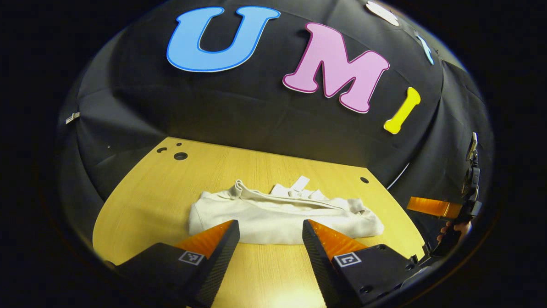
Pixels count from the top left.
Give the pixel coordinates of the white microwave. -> no white microwave in this image
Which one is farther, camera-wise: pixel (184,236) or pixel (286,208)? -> pixel (286,208)
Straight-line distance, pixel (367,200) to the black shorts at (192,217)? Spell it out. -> black shorts not visible
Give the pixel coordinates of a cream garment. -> (280,216)
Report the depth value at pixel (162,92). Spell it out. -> thirty-seven centimetres
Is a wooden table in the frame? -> yes
